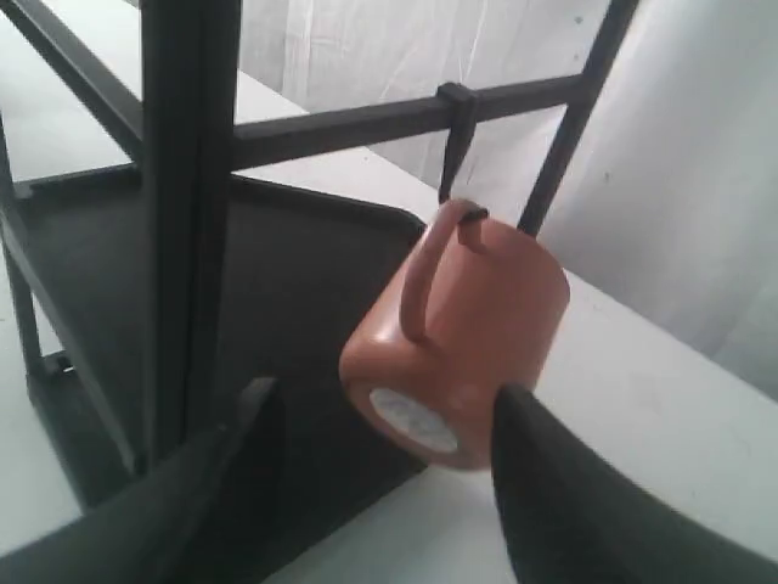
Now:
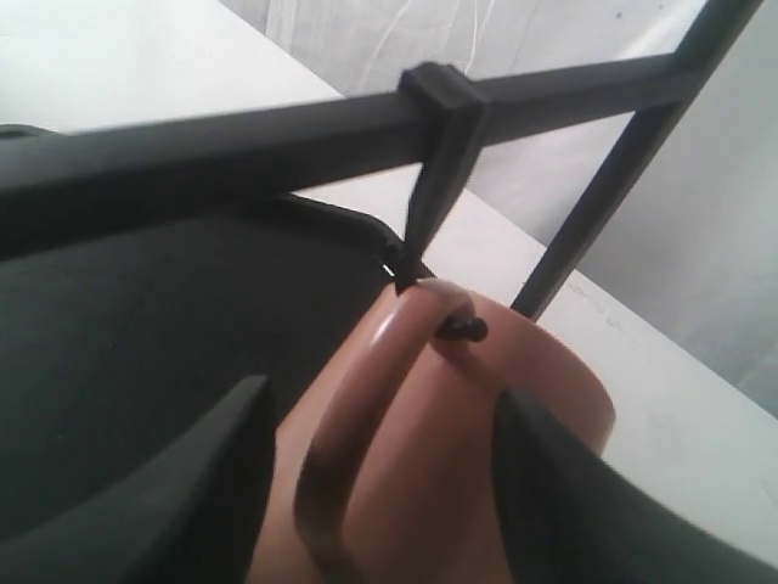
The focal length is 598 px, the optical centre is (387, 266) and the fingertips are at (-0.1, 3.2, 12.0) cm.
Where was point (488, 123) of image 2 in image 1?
[479, 108]
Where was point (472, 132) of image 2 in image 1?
[472, 111]
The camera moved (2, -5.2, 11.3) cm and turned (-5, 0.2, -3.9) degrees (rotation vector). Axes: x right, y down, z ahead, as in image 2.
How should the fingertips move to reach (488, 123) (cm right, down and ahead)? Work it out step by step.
Same point in image 1: (479, 108)
Lens distortion: small
Without the rotation = (479, 108) rotated by (5, -0.2, 3.9) degrees = (492, 58)
Disparity in y = 58 - 123 = -65 px
Pixels from centre = 58 - 266 = -208 px
Depth = (focal length * move down - pixels from centre * move ahead) / disparity = (598 * (-5.2) - (-208) * 11.3) / (-65) = (-3109.6 - (-2350.4)) / (-65) = -759.2 / (-65) = 11.7 cm
Right of the camera = (x - centre x) * depth / focal length = (488 - 387) * 11.7 / 598 = 2.0 cm
Down from the camera = (y - centre y) * depth / focal length = (123 - 266) * 11.7 / 598 = -2.8 cm
From the fingertips = (right, down, depth) - fingertips = (2.0, -2.8, 11.7) - (-0.1, 3.2, 12.0) = (2.1, -6.0, -0.3) cm
Would closing now pinch that exact spot? no
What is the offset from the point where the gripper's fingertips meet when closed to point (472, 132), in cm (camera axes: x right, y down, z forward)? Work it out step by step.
Same point in image 1: (472, 111)
Lens distortion: small
Without the rotation = (472, 111) rotated by (5, -0.2, 3.9) degrees = (485, 60)
Disparity in y = 60 - 132 = -72 px
Pixels from centre = 60 - 266 = -206 px
Depth = (focal length * move down - pixels from centre * move ahead) / disparity = (598 * (-5.2) - (-206) * 11.3) / (-72) = (-3109.6 - (-2327.8)) / (-72) = -781.8 / (-72) = 10.9 cm
Right of the camera = (x - centre x) * depth / focal length = (472 - 387) * 10.9 / 598 = 1.5 cm
Down from the camera = (y - centre y) * depth / focal length = (132 - 266) * 10.9 / 598 = -2.4 cm
From the fingertips = (right, down, depth) - fingertips = (1.5, -2.4, 10.9) - (-0.1, 3.2, 12.0) = (1.6, -5.6, -1.1) cm
Would closing now pinch that exact spot? no
